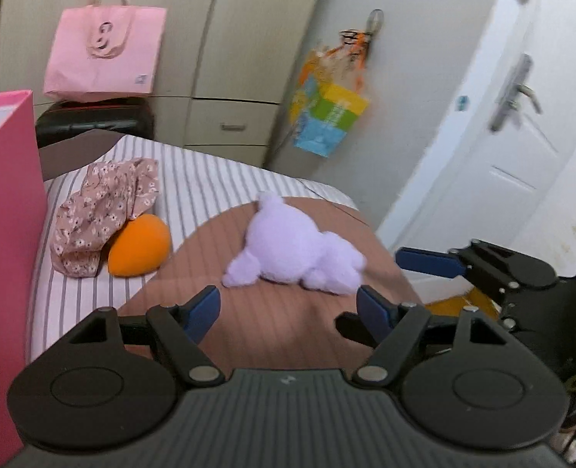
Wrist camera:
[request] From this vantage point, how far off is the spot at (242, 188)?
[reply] Around 30.8 cm.
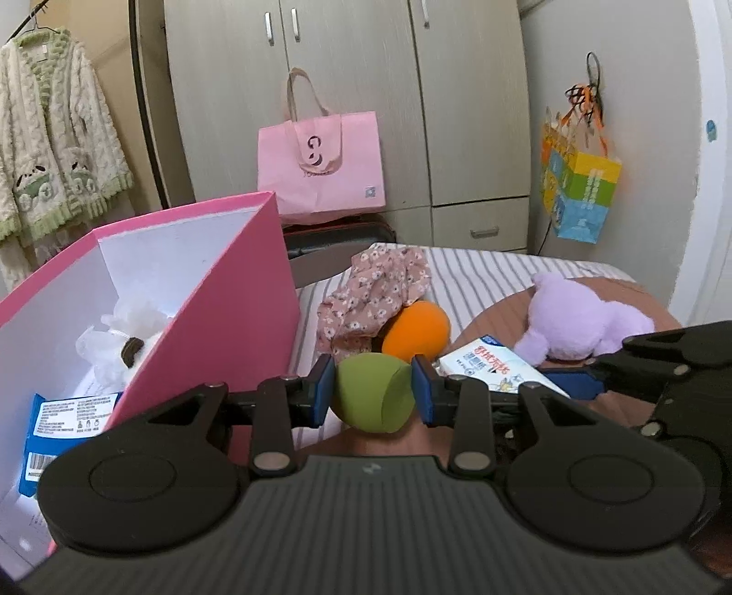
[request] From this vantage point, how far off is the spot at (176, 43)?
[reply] Around 67.6 cm.
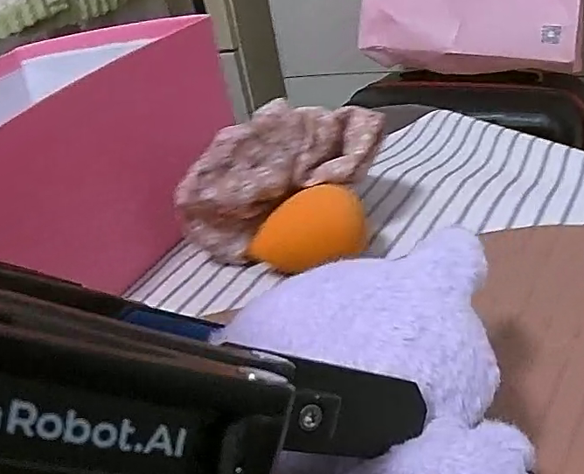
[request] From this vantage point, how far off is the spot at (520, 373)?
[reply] Around 22.3 cm.
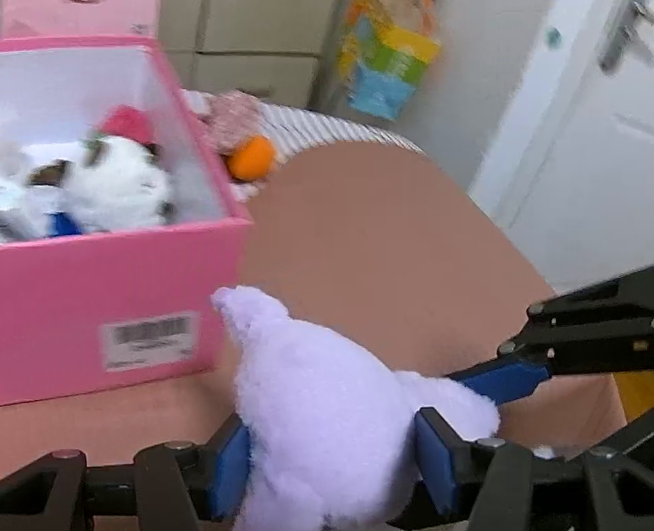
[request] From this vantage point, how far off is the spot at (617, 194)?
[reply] Around 105.7 cm.
